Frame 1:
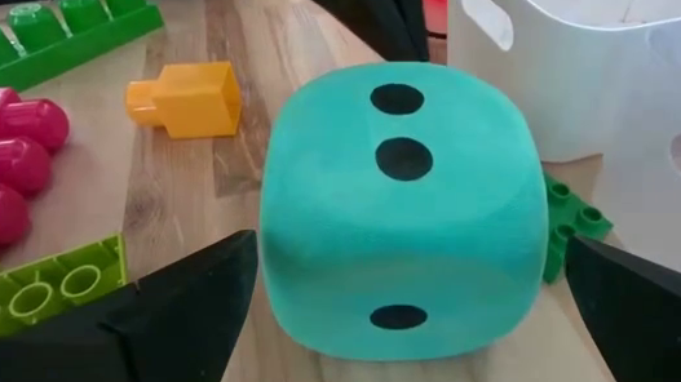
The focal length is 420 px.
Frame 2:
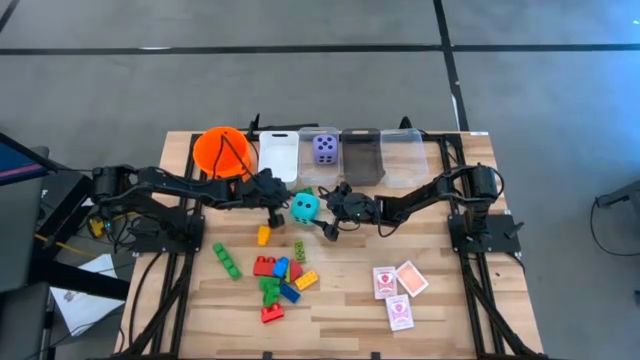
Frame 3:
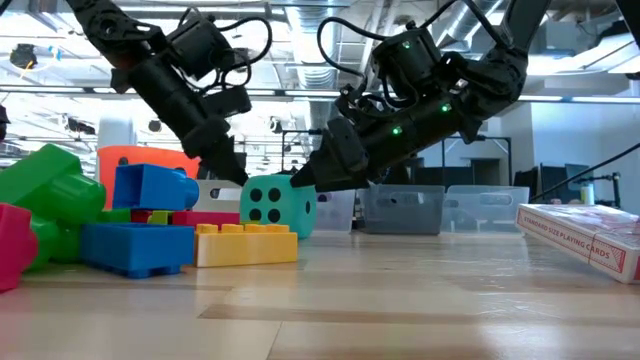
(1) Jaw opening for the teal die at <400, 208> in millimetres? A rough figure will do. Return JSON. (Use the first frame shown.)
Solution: {"result_mm": 77}
